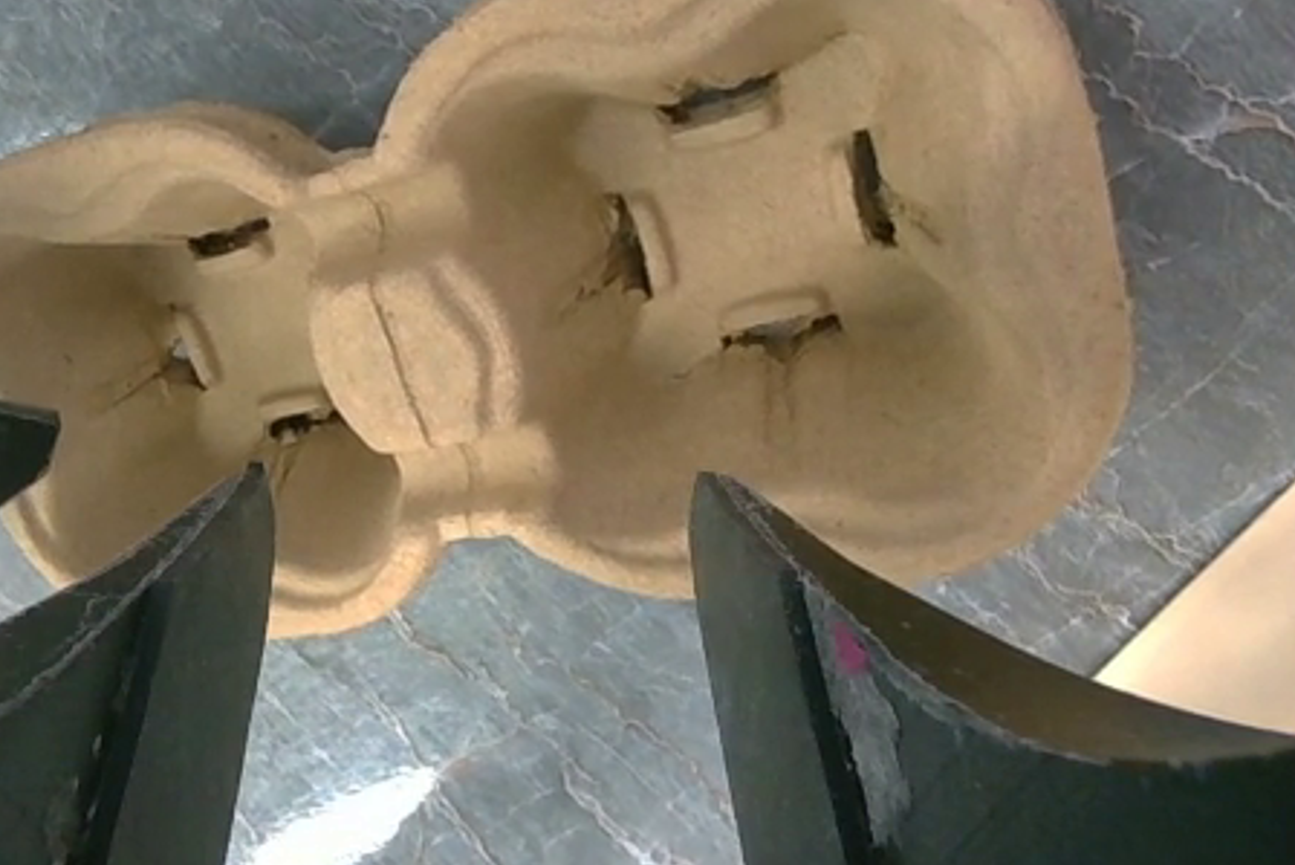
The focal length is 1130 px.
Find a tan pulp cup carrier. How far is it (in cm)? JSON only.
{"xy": [741, 198], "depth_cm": 20.6}
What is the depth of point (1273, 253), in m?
0.195
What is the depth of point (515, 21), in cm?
16.5
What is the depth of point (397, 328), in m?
0.193
